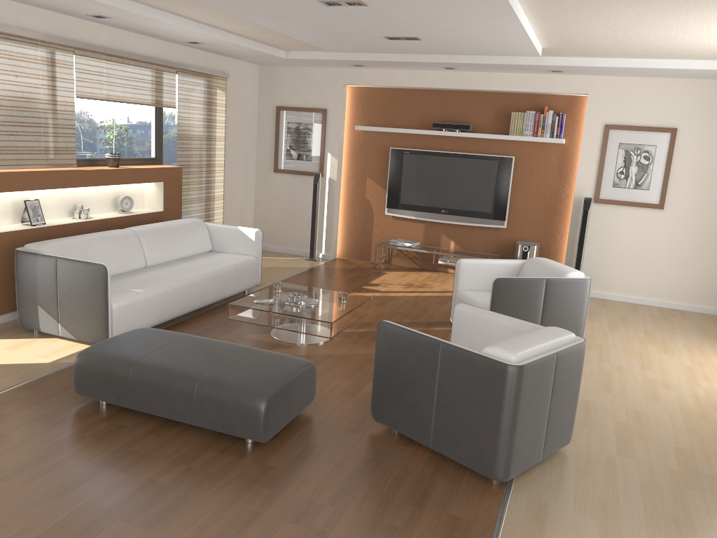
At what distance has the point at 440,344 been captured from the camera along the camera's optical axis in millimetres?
3226

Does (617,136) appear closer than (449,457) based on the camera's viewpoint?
No

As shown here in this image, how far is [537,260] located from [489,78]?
284 centimetres

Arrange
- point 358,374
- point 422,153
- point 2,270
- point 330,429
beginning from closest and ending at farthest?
point 330,429
point 358,374
point 2,270
point 422,153

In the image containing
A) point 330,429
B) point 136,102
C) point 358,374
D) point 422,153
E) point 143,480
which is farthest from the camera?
point 422,153

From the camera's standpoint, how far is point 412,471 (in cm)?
320

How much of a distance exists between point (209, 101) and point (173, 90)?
681mm

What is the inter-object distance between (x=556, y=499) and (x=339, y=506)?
1070 millimetres

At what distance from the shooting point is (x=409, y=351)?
338 cm

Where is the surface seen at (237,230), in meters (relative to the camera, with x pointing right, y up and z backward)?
(-1.27, 0.41, -6.47)

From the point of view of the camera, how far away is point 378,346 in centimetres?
355

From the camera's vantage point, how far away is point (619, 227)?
713cm

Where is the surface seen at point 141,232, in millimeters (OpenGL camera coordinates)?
(-1982, 336, -5678)

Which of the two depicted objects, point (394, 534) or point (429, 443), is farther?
point (429, 443)

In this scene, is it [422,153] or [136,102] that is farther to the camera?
[422,153]

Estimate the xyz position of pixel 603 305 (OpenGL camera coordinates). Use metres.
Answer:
(2.75, -0.41, -6.97)

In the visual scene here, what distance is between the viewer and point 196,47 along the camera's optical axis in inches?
272

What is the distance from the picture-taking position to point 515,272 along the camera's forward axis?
569 cm

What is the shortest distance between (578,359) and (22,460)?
2886 millimetres

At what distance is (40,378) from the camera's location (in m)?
4.01

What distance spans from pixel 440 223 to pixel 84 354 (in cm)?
534

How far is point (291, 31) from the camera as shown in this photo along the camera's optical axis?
5347 mm

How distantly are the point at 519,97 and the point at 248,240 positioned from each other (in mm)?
3714
